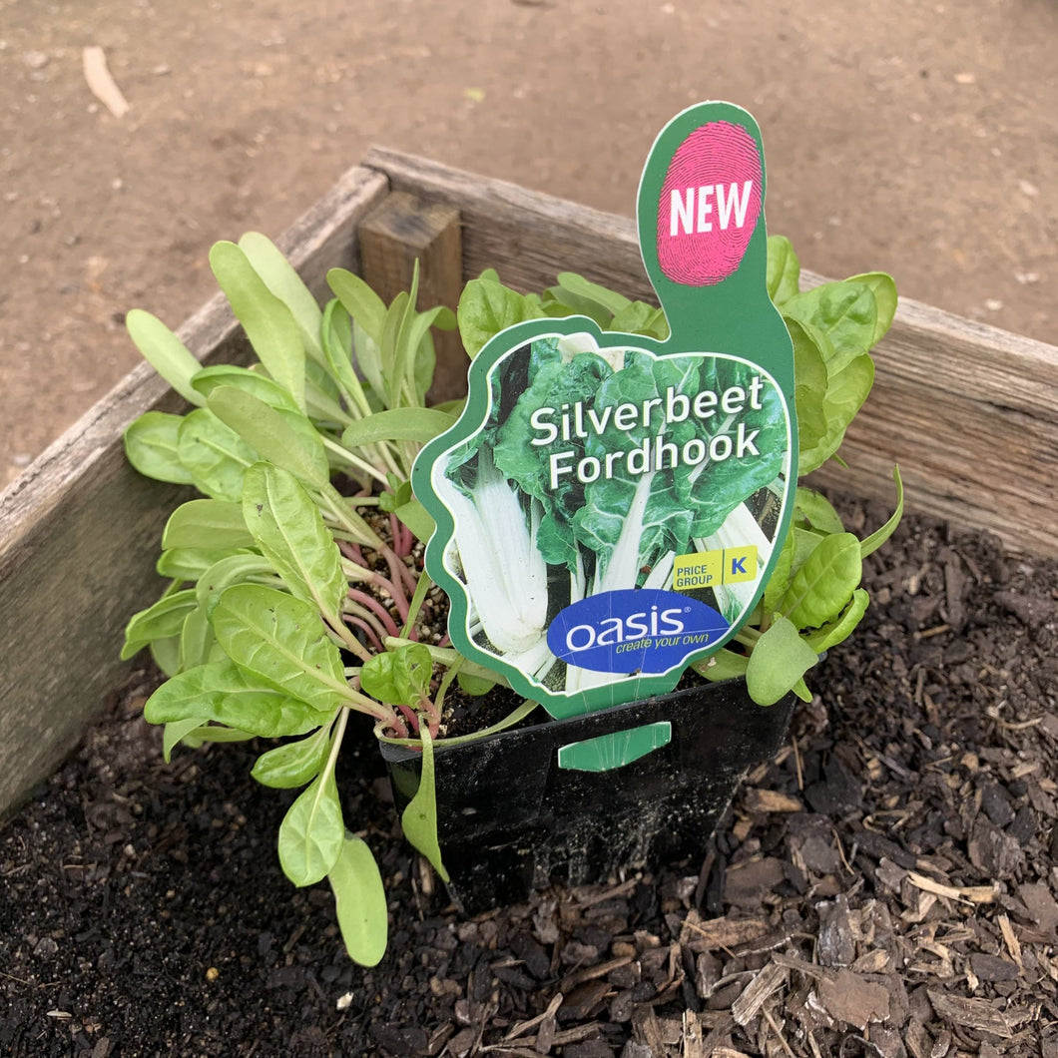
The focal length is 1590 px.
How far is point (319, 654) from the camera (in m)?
0.370
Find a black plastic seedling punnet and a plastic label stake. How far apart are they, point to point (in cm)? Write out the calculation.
Black plastic seedling punnet: pixel (588, 810), depth ≈ 40.8 cm
Plastic label stake: pixel (630, 452), depth ≈ 34.9 cm
Difference across the image ≈ 9.0 cm
Depth difference = 40.8 - 34.9 = 5.9 cm
Straight-line distance = √(difference across the image² + depth difference²) = √(9.0² + 5.9²) = 10.8 cm
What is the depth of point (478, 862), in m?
0.415
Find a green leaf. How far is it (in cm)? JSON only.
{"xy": [232, 702], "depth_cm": 37.0}
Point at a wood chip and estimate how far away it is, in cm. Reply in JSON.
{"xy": [721, 932], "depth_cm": 42.8}
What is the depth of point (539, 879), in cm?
43.5
